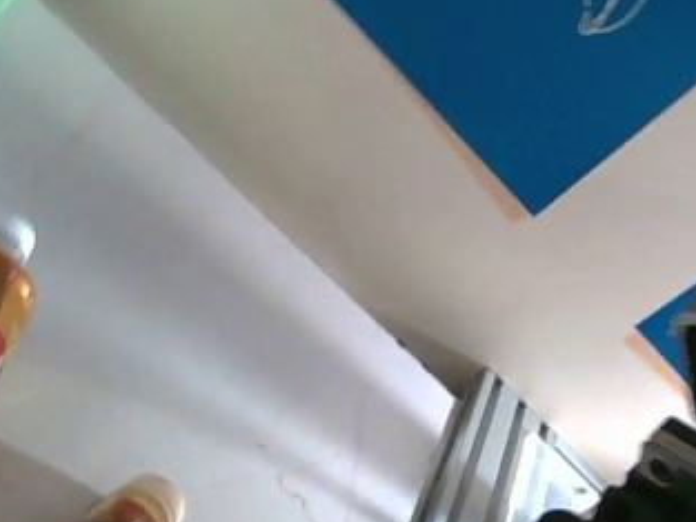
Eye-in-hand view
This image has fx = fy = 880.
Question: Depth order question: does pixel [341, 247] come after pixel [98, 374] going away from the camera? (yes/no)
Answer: yes

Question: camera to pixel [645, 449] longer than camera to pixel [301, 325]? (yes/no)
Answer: no

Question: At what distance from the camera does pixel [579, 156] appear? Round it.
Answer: approx. 0.65 m

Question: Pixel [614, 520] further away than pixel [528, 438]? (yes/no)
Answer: no

